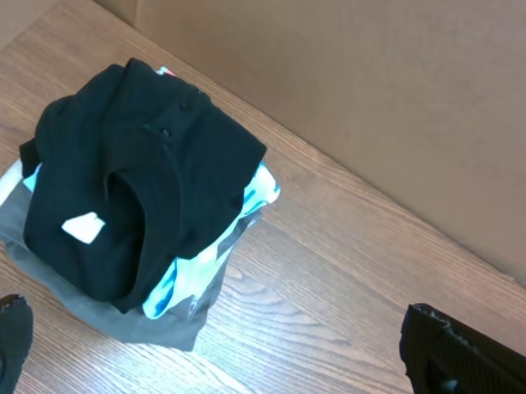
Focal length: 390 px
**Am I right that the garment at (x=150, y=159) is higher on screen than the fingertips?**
Yes.

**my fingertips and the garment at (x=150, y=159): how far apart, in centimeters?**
26.2 cm.

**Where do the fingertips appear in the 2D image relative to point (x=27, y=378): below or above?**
Above.

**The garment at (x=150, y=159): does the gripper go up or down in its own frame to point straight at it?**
Down.

